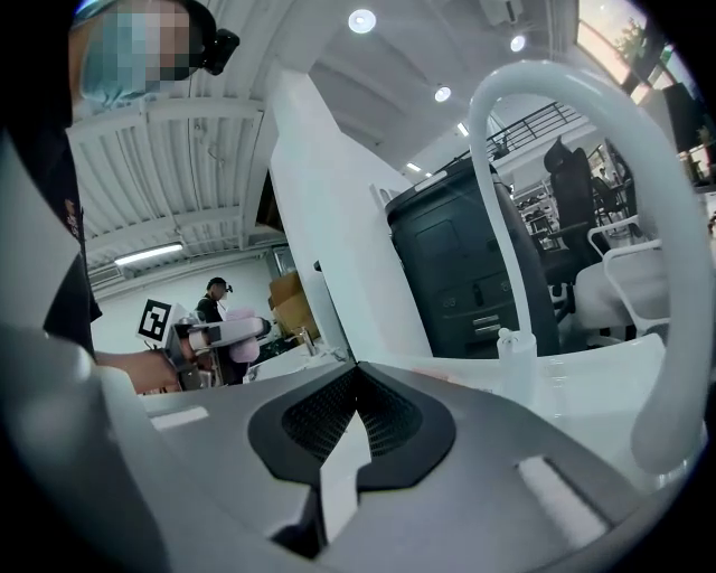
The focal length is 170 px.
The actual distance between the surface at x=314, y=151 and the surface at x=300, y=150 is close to 10.6 cm.
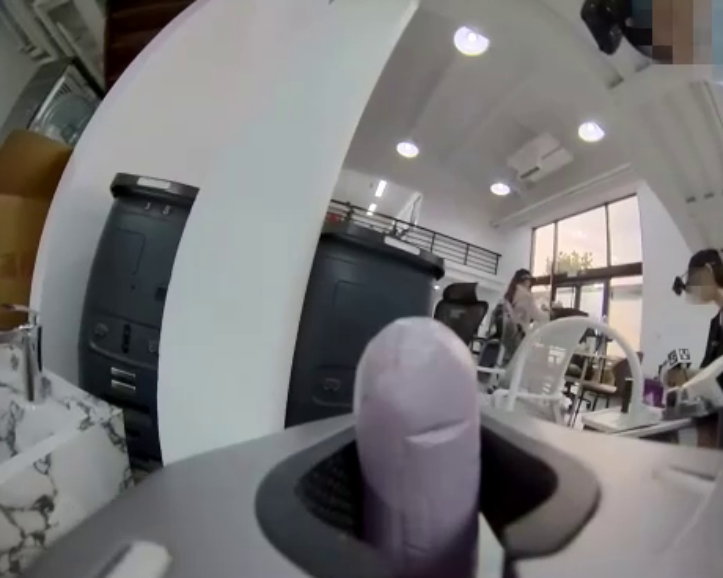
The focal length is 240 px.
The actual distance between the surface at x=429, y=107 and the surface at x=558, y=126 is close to 251.8 cm.
